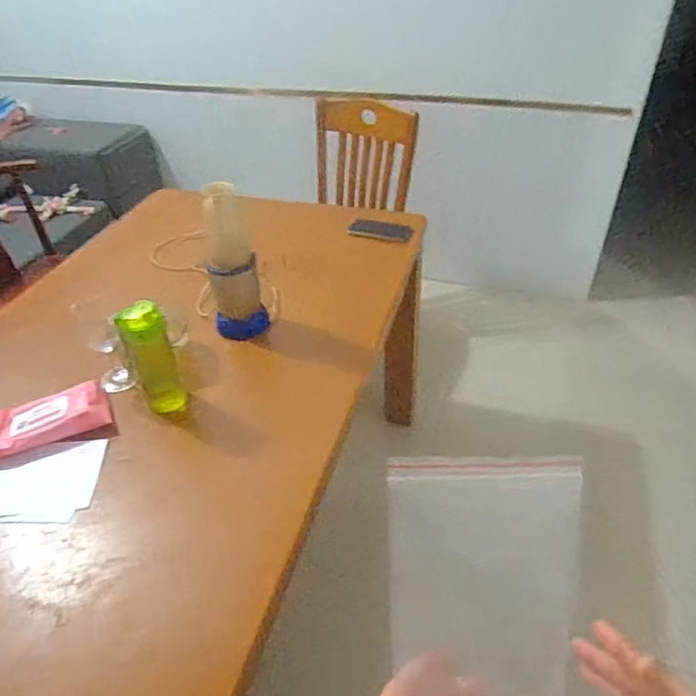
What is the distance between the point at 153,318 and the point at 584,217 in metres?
1.67

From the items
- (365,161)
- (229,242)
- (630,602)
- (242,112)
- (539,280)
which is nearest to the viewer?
(229,242)

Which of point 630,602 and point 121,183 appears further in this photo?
point 121,183

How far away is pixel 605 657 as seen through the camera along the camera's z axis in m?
0.47

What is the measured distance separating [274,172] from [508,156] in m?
1.07

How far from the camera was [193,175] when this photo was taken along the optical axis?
254.9 centimetres

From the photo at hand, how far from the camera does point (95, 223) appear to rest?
2285mm

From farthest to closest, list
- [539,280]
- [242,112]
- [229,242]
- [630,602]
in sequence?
[242,112] → [539,280] → [630,602] → [229,242]

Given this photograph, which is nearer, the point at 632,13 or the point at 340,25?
the point at 632,13

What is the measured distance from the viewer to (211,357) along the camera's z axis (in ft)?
3.53

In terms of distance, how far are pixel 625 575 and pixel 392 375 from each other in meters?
0.90

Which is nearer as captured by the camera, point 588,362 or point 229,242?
point 229,242

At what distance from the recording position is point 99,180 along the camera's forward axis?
2.26 metres

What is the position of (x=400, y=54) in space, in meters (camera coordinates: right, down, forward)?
(0.232, -1.291, 2.445)

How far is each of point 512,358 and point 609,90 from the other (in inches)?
36.58

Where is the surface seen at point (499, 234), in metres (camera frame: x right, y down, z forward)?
(0.607, -0.455, 2.230)

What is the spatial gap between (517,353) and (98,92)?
2.07 metres

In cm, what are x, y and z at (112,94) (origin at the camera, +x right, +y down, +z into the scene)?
(-102.1, -110.0, 240.7)

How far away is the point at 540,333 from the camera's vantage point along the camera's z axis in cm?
201.1

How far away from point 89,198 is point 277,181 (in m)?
0.82

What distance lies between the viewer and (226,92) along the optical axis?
2.50 meters

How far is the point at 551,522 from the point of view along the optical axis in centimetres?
45.1

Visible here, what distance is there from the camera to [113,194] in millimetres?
2300
